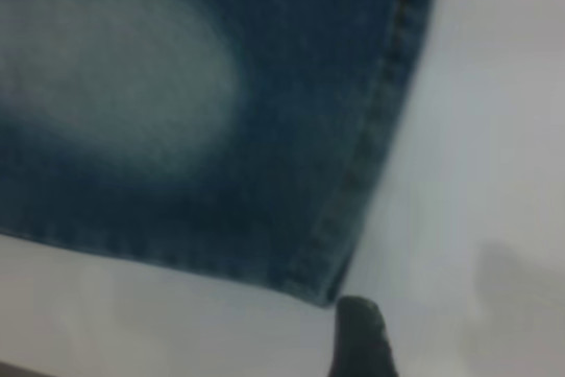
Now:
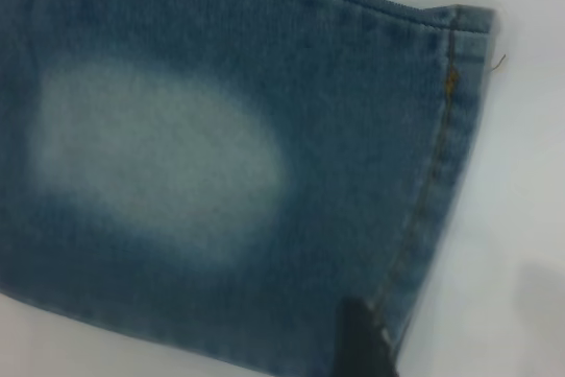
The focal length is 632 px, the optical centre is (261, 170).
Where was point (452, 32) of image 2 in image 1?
out of view
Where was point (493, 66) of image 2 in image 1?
out of view
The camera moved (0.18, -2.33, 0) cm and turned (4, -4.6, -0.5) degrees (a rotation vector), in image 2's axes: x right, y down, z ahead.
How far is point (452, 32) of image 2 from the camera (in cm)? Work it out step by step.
In image 1: out of view, so can't triangulate
Estimated depth ≈ 26.8 cm
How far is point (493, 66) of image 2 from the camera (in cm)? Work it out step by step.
In image 1: out of view, so can't triangulate
Estimated depth ≈ 27.1 cm
